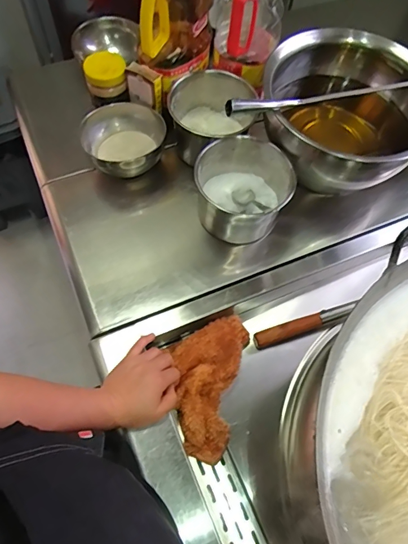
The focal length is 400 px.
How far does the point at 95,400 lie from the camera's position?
0.484 meters

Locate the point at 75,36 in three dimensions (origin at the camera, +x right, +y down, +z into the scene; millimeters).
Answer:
(-245, -448, 770)

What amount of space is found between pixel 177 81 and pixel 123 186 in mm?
197

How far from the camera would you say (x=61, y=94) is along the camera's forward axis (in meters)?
0.843

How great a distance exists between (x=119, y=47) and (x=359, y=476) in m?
0.827

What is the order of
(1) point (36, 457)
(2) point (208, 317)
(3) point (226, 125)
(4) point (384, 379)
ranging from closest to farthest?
(1) point (36, 457)
(4) point (384, 379)
(2) point (208, 317)
(3) point (226, 125)

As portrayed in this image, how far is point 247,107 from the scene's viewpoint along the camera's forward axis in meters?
0.573

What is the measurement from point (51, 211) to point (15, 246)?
0.825 metres

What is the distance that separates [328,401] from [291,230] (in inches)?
17.29

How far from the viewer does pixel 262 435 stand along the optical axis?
80.3 centimetres

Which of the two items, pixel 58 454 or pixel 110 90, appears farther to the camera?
pixel 110 90

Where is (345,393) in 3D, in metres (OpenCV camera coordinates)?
(0.154, 0.132, 0.439)

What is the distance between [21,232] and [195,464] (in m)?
1.118

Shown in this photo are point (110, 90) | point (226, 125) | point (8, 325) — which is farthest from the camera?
point (8, 325)

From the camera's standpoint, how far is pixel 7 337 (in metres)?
1.329

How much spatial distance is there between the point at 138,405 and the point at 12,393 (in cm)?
16.1

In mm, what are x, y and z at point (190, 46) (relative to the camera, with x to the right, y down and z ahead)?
(-23, -369, 661)

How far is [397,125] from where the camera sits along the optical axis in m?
0.658

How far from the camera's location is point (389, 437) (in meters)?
0.427

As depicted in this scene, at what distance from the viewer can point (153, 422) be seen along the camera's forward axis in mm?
529

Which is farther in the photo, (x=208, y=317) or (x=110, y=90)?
(x=110, y=90)

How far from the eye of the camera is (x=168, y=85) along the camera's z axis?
0.680 metres
